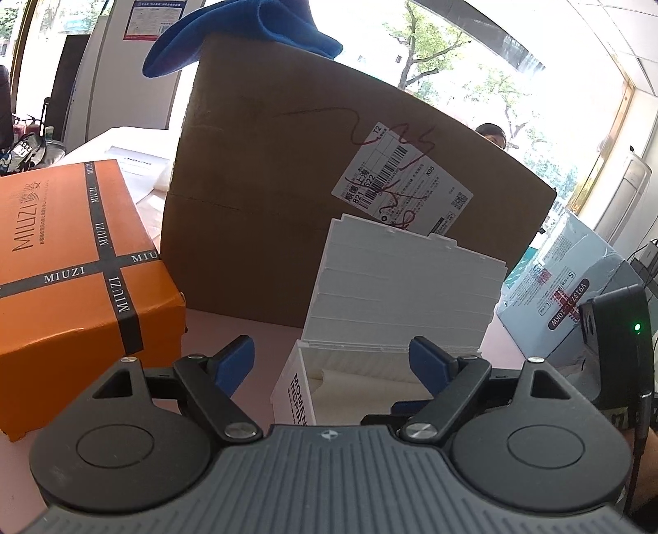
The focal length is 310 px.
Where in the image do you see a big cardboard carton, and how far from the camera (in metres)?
(288, 172), 0.248 metres

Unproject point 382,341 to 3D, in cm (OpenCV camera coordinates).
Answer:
(4.6, 6.4, 26.2)

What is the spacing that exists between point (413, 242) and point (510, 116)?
285.5 centimetres

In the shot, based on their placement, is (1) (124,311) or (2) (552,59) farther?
(2) (552,59)

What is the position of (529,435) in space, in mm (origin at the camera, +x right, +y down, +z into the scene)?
(42, 36, 48)

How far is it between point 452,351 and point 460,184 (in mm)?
171

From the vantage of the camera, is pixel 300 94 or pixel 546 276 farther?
pixel 546 276

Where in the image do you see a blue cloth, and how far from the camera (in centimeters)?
(247, 32), 16.7 centimeters

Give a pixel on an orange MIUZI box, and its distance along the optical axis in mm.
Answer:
(78,279), 171 mm

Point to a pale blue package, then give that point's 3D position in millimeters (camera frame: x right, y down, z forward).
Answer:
(563, 283), at (440, 29, 460)

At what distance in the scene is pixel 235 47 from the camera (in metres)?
0.178

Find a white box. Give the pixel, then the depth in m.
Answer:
(394,287), 0.249 m

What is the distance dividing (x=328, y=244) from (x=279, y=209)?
0.072m

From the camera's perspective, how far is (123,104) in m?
1.125

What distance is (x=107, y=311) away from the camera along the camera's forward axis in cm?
16.5

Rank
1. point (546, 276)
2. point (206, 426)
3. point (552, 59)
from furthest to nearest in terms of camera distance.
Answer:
point (552, 59) → point (546, 276) → point (206, 426)

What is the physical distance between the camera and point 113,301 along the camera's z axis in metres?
0.173

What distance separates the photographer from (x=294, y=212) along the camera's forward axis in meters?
0.270

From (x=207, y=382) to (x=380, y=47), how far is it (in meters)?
2.978

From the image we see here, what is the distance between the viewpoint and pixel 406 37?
6.934 feet

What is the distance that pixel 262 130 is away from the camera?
0.222 meters

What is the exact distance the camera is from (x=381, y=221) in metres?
0.289

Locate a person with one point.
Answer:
(491, 134)
